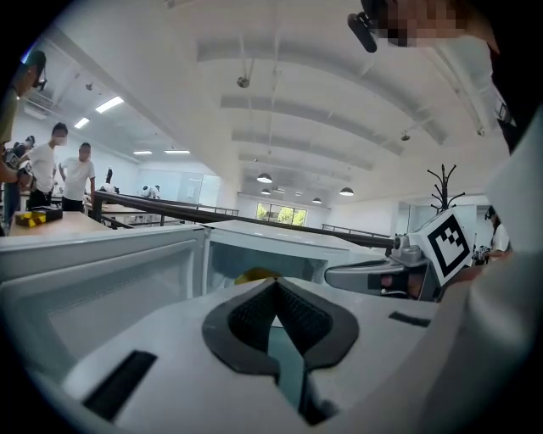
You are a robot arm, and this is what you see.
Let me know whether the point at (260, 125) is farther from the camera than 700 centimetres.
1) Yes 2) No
2)

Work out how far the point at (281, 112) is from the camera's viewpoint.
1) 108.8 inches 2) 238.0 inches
1)

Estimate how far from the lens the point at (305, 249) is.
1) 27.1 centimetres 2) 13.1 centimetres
1)

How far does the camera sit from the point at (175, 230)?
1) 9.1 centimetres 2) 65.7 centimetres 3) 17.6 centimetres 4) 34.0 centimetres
3)

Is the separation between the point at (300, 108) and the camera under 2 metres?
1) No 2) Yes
1)

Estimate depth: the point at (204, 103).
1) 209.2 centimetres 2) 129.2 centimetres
1)

